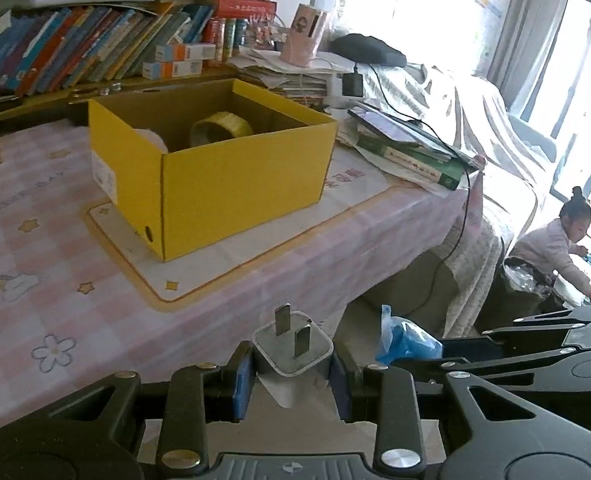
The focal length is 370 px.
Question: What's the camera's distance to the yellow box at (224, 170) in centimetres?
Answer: Roughly 35.1 centimetres from the viewpoint.

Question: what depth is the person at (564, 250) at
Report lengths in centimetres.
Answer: I'd say 141.9 centimetres.

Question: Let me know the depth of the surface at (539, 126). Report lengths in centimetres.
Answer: Approximately 326.9 centimetres.

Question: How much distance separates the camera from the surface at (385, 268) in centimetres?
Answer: Its depth is about 64.0 centimetres.

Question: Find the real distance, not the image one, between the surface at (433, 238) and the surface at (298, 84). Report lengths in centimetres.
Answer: It's about 47.8 centimetres.

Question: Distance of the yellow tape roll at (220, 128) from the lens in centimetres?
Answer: 49.1 centimetres or so.

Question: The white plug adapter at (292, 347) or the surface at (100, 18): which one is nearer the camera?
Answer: The nearer one is the white plug adapter at (292, 347).

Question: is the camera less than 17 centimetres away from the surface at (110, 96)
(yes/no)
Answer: No

